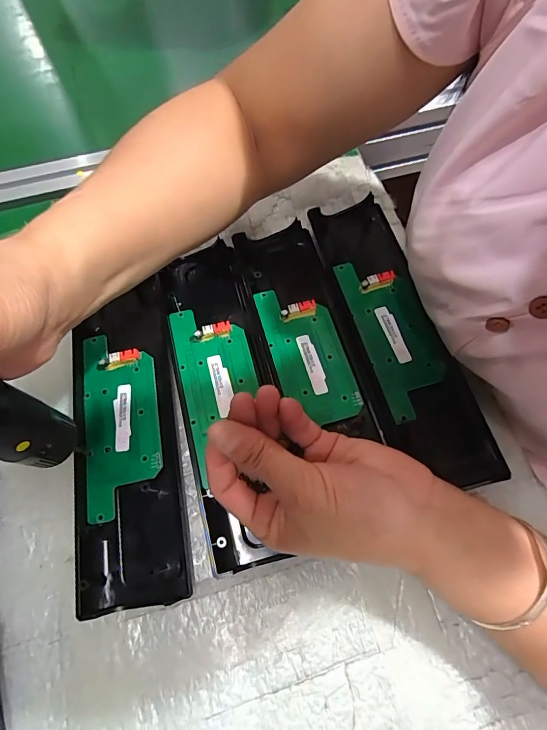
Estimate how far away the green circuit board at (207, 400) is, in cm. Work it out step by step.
Opposite edges: (170, 313), (207, 490)
Real size ≈ 13.3 cm
Apparent size = √((207 - 170)² + (490 - 313)²) = 181 px
Focal length ≈ 390 px
Depth = focal length · real size / apparent size = 390 · 13.3 / 181 = 28.7 cm
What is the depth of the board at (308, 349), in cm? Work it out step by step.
Opposite edges: (272, 290), (321, 425)
Real size ≈ 10.9 cm
Apparent size = √((321 - 272)² + (425 - 290)²) = 144 px
Depth = focal length · real size / apparent size = 390 · 10.9 / 144 = 29.5 cm
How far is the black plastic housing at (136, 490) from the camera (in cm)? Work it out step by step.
Opposite edges: (106, 304), (134, 608)
Real size ≈ 21.7 cm
Apparent size = √((134 - 106)² + (608 - 304)²) = 305 px
Depth = focal length · real size / apparent size = 390 · 21.7 / 305 = 27.7 cm
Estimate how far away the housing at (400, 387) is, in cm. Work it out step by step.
Opposite edges: (332, 214), (464, 489)
Real size ≈ 23.3 cm
Apparent size = √((464 - 332)² + (489 - 214)²) = 305 px
Depth = focal length · real size / apparent size = 390 · 23.3 / 305 = 29.8 cm
